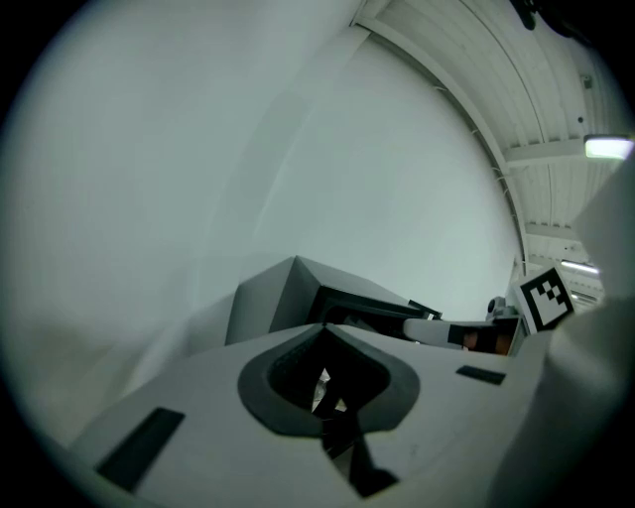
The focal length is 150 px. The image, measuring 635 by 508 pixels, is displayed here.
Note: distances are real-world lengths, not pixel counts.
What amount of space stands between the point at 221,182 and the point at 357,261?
61.2cm

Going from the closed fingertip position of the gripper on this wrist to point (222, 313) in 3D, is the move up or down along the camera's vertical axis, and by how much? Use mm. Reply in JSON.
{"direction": "down", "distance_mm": 173}

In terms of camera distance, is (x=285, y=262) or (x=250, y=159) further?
(x=285, y=262)

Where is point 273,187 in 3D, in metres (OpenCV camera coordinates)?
(-0.175, -0.246, 0.524)

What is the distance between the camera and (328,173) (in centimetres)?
57.7

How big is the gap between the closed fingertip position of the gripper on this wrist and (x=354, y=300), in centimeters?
19.4

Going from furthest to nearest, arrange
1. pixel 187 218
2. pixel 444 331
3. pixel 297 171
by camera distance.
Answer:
pixel 297 171 > pixel 187 218 > pixel 444 331

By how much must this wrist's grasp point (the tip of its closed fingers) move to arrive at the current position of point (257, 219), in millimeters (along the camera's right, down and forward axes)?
(-220, -164, 371)

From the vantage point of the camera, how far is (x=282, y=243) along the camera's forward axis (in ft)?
1.868

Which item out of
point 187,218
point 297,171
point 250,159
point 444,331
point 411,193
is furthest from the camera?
point 411,193

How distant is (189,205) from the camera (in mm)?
290

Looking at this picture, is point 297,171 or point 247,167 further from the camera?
point 297,171

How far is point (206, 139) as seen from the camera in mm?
241

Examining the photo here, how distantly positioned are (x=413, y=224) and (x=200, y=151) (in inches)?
36.12

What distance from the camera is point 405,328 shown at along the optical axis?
14.3 cm

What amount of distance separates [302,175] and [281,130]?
0.188 meters

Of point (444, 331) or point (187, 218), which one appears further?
point (187, 218)

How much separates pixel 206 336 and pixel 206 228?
1.390 ft

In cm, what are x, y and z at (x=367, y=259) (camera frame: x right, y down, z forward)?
(22.3, 3.4, 68.2)

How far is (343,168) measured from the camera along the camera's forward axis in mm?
591

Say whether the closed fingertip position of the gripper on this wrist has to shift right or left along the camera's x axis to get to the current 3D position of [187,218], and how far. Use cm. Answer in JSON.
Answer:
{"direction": "left", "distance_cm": 34.2}

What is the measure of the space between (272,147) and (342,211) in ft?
1.215

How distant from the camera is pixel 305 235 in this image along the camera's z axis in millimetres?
589

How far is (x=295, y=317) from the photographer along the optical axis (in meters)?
0.326

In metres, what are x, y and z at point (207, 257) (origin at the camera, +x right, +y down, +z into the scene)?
(-0.382, 0.018, 0.443)

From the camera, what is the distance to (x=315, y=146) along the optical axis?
54.1 centimetres

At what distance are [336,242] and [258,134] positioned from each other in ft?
1.698
